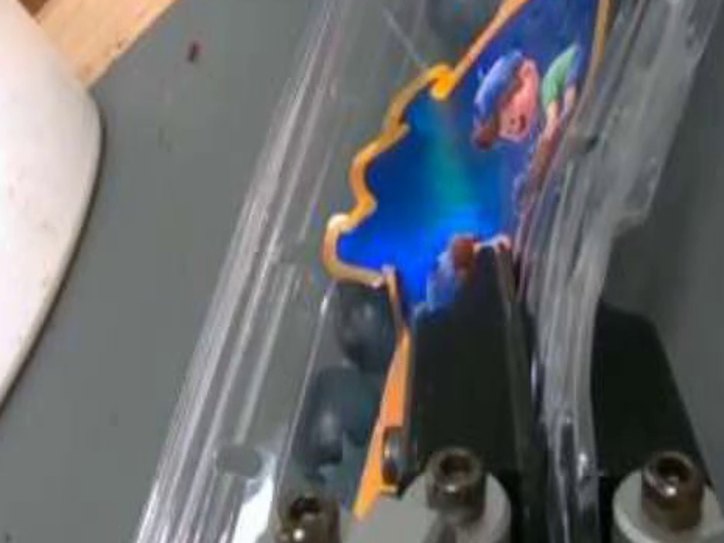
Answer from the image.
distance camera the container located at (517, 92) -> It's 15.3 cm away.
need distance pixel (579, 232) to the blue sticker located at (470, 156) -> I'd say 3.2 cm.
Depth reading at pixel (78, 35)? -> That's 47.8 cm.
Could you figure out which of pixel (590, 231) and the blue sticker located at (470, 156) is farther away? -> The blue sticker located at (470, 156) lies farther out.
Is distance camera to pixel (467, 394) smaller than 4.9 cm? Write 1 for yes and 0 for no. -> 0
Find which of pixel (579, 232) and pixel (150, 469) lies farther from the camera. -> Pixel (150, 469) is the more distant one.
